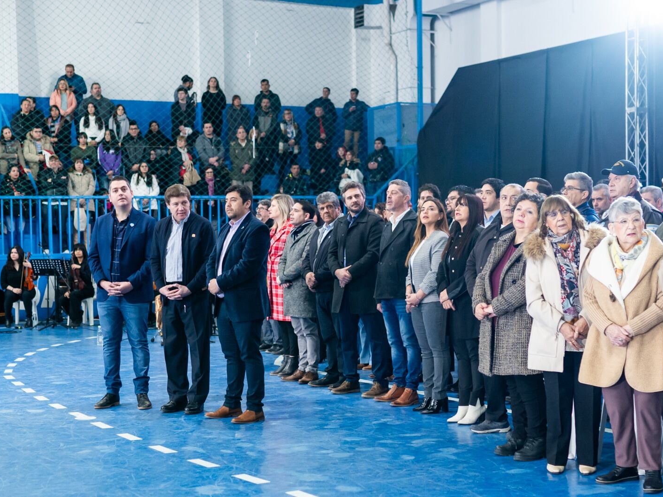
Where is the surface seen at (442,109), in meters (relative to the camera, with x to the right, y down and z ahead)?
(1.77, -2.23, 13.97)

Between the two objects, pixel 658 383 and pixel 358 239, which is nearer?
pixel 658 383

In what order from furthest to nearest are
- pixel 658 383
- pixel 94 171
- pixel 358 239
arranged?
pixel 94 171
pixel 358 239
pixel 658 383

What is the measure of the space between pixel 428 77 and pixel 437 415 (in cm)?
1177

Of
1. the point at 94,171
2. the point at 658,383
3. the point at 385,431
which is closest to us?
the point at 658,383

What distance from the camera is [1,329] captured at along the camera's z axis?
39.1ft

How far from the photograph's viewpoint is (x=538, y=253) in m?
4.83

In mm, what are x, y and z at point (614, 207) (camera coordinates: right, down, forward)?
(1472, -215, 4555)

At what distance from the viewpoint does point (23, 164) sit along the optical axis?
1355cm

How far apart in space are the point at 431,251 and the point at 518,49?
9.63 m

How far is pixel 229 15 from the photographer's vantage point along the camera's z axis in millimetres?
16467

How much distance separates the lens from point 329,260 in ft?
23.9

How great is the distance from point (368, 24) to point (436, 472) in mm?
13950

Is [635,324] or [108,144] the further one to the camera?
[108,144]

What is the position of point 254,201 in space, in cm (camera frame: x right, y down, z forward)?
(-127, -77, 1421)

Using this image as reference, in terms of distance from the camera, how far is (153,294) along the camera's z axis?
22.0 feet

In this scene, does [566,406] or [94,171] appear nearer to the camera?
[566,406]

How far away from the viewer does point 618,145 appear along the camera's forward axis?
11.0 m

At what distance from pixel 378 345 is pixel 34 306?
720 cm

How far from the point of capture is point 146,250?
6705 millimetres

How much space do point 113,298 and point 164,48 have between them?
10.3m

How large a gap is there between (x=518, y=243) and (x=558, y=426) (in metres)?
1.08

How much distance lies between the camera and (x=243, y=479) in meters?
4.65
